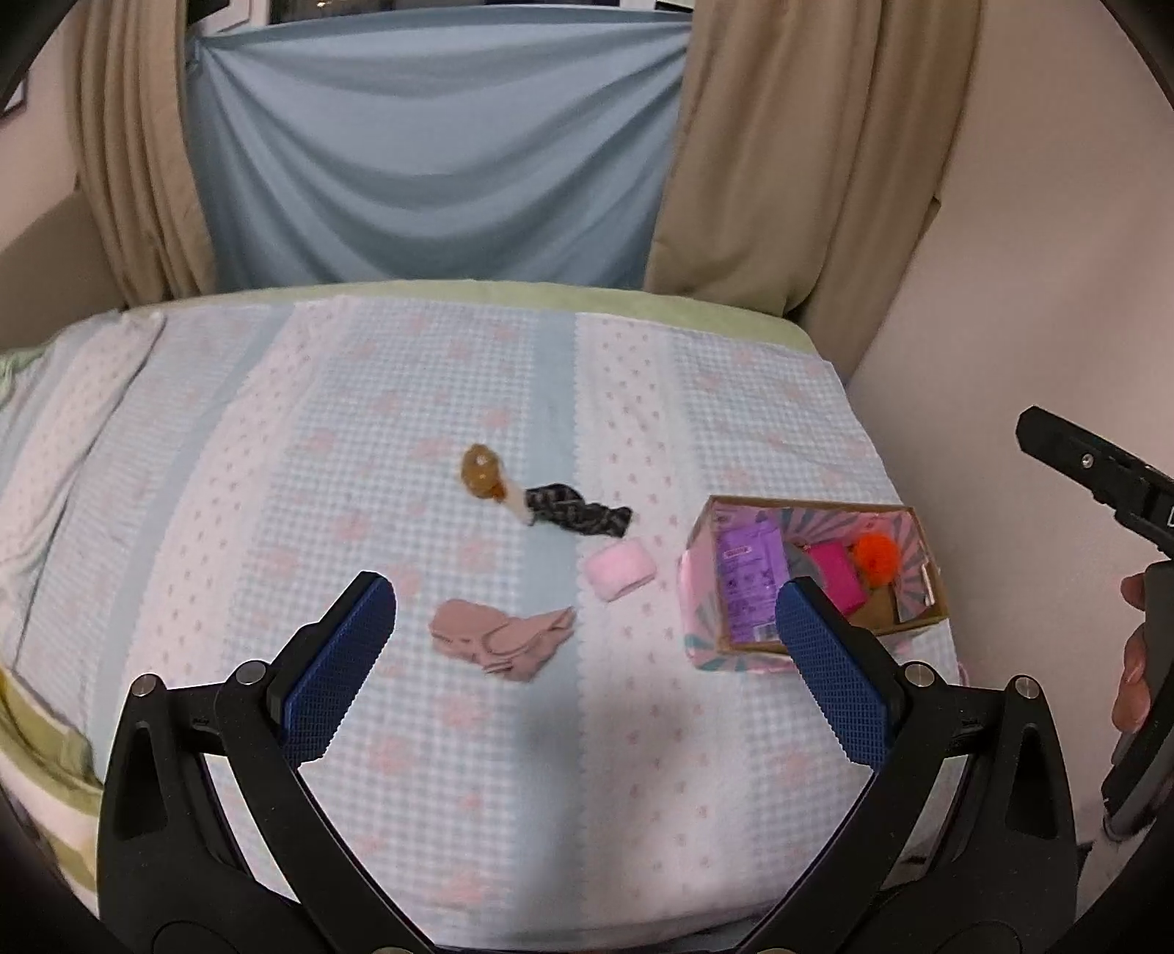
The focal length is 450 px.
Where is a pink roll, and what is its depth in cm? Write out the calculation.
Position in the image: (618, 571)
Edges: (591, 584), (648, 552)
Apparent size = √((648 - 591)² + (584 - 552)²) = 65 px
Actual size ≈ 7.7 cm
Distance from the camera = focal length × actual size / apparent size = 450 × 7.7 / 65 = 53.3 cm
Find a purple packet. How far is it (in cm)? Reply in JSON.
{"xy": [747, 580], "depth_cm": 47.3}
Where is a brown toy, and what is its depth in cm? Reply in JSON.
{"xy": [480, 471], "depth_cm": 55.3}
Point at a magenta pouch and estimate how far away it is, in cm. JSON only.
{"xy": [833, 580], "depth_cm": 48.2}
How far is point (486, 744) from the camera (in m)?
0.374
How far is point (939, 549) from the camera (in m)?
0.672
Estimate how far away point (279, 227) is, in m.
0.845
